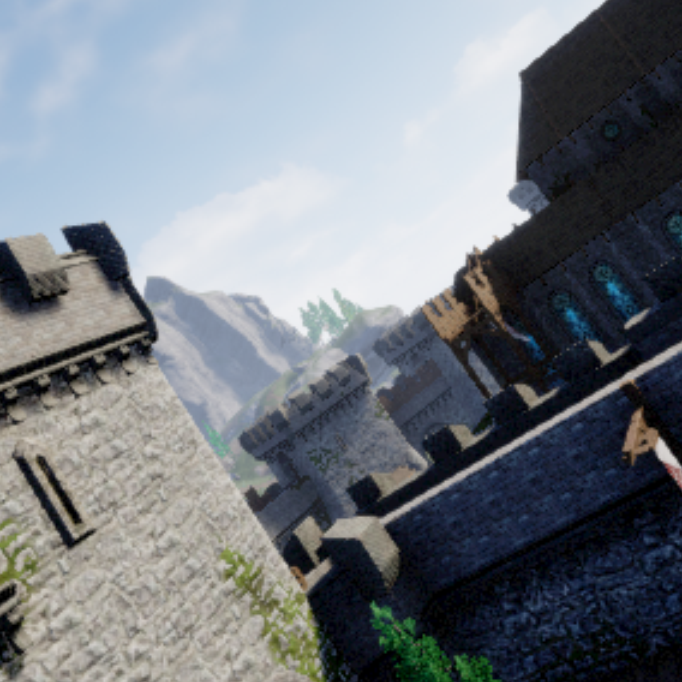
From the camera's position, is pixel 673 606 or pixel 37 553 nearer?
pixel 37 553

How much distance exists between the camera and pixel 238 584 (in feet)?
71.3

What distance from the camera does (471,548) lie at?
24.4 m

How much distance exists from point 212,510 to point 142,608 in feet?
12.0

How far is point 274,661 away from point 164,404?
752 cm

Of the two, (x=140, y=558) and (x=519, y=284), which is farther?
(x=519, y=284)

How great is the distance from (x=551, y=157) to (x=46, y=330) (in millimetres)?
35650

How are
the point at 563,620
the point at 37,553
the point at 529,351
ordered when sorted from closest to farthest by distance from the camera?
1. the point at 37,553
2. the point at 563,620
3. the point at 529,351

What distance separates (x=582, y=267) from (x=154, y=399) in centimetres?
3048

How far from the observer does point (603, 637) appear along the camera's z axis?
2376 centimetres

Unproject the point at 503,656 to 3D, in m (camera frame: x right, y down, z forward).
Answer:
(5.09, 9.66, 25.44)

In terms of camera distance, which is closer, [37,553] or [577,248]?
[37,553]

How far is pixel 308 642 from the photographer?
73.8 ft

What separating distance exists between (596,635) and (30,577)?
52.4 ft

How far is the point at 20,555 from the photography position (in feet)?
58.0

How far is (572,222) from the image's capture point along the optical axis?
148 ft

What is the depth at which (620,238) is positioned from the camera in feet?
144

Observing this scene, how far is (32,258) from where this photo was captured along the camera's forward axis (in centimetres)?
2093

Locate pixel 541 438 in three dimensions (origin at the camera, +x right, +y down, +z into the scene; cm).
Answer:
(575, 264, 2243)

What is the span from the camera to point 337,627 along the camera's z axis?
2357 cm

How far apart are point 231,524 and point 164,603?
3344mm

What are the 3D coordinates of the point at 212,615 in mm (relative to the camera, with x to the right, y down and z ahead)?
(-3235, 6797, 20604)

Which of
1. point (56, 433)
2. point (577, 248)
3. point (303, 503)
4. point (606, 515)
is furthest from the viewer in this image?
point (303, 503)
